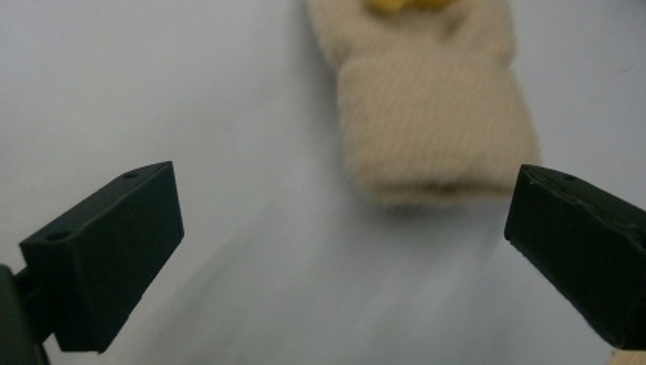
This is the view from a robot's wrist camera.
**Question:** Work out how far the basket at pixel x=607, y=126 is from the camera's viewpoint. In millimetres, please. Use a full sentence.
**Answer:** I don't see the basket anywhere in the frame.

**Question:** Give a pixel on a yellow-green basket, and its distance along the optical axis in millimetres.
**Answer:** This photo doesn't show any yellow-green basket.

